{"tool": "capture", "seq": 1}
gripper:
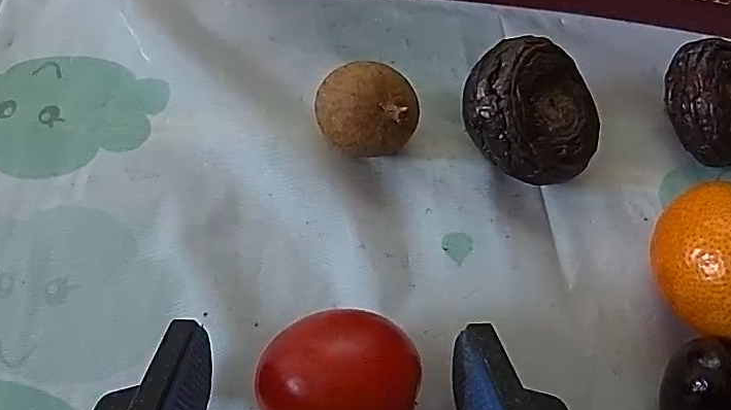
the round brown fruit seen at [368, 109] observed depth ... 15cm
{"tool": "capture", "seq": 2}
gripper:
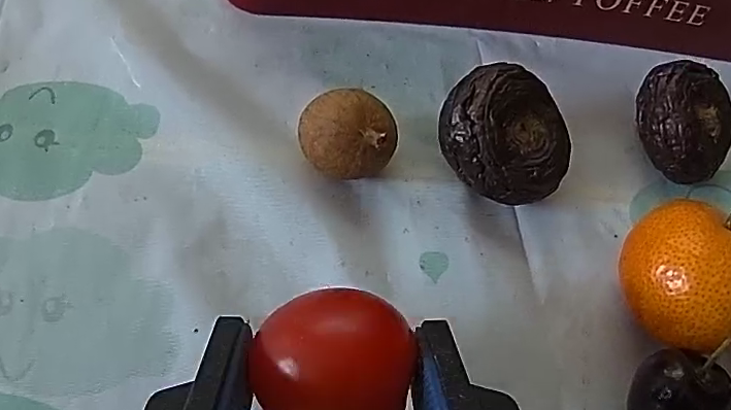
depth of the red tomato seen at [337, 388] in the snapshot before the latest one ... 11cm
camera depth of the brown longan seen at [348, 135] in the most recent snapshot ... 16cm
